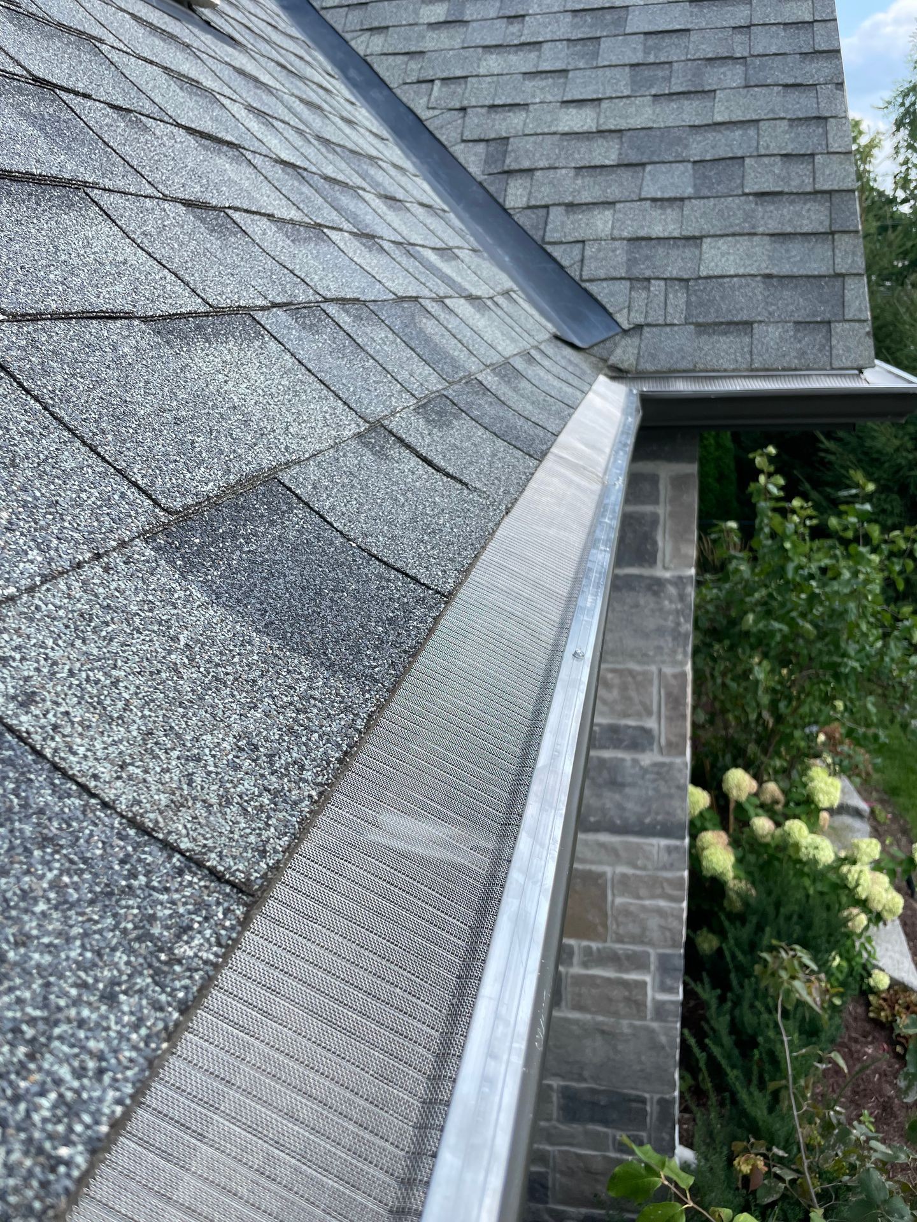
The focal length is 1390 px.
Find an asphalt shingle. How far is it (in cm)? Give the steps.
Pixel: (398, 506)
Edge pixels: (308, 462), (479, 550)
Span in pixels = sqrt((479 - 308)^2 + (550 - 462)^2) = 192 px
Physical span: about 14.0 cm
Distance from the camera = focal length * physical span / span in pixels = 1390 * 14.0 / 192 = 101.4 cm
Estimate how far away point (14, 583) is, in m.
0.78
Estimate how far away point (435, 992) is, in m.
0.77
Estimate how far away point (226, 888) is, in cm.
73.2
